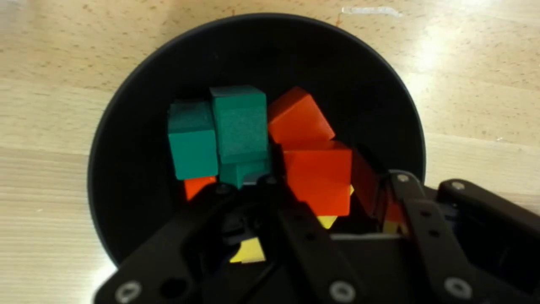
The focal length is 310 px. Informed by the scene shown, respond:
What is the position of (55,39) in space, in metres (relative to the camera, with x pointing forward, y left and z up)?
(0.188, 0.130, 0.069)

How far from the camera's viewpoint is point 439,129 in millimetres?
239

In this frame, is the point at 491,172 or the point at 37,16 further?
the point at 491,172

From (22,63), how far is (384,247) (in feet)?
0.74

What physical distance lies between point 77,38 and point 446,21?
243 mm

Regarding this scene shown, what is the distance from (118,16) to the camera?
0.620 feet

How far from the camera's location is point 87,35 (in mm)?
189

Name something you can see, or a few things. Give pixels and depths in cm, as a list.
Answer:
- red block [318,186]: 16.7 cm
- green blocks [241,123]: 15.5 cm

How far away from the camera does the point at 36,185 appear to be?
0.686ft

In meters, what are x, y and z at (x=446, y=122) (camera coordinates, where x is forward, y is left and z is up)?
(0.238, -0.135, 0.024)

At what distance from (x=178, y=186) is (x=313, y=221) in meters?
0.12

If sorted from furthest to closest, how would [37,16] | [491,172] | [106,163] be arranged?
[491,172]
[37,16]
[106,163]

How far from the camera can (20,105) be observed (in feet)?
0.64

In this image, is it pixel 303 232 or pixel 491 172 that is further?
pixel 491 172

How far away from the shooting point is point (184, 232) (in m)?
0.09

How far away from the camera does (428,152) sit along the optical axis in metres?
0.24

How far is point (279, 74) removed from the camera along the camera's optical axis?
188 millimetres
